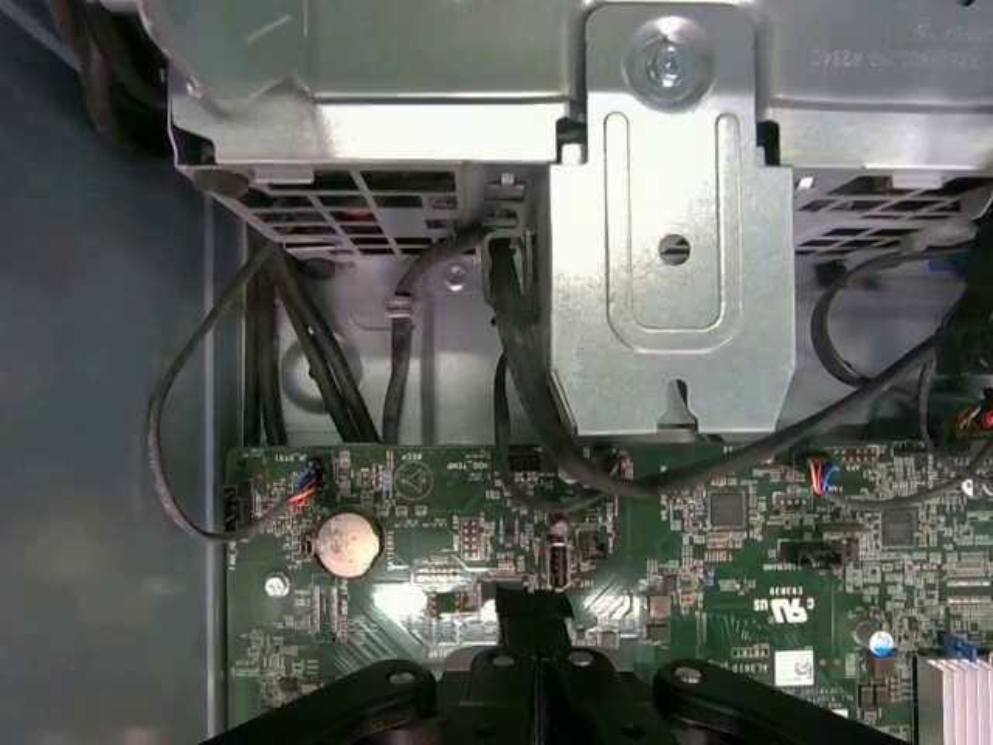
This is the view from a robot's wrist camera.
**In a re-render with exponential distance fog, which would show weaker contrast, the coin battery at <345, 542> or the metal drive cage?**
the coin battery

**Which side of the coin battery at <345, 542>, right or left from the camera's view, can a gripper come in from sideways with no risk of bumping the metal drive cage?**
left

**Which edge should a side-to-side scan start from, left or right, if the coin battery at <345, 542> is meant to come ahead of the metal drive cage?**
left

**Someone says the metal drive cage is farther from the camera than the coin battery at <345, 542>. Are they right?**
no

